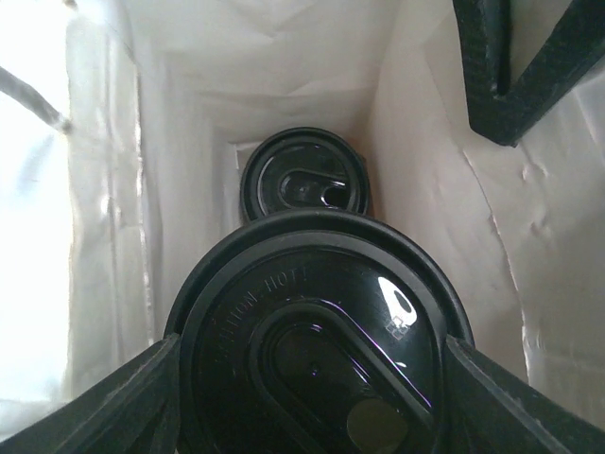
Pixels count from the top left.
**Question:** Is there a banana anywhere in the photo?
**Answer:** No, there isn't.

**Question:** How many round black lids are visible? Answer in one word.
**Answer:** Two

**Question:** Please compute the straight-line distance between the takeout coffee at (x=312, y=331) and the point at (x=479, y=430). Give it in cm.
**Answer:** 5 cm.

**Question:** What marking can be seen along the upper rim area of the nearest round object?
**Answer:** It has raised, embossed lettering that includes the word "HOT".

